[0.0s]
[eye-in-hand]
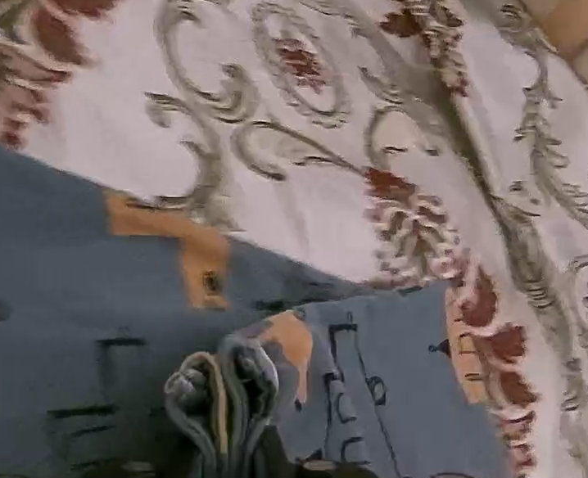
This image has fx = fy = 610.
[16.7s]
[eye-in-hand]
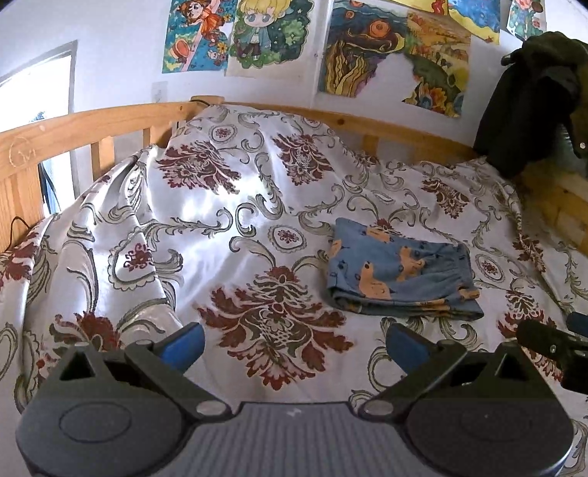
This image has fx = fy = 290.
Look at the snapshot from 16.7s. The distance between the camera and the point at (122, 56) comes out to seventy-nine centimetres.
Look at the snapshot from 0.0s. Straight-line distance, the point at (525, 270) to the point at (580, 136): twelve centimetres.
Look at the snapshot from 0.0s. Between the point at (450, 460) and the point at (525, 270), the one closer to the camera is the point at (450, 460).
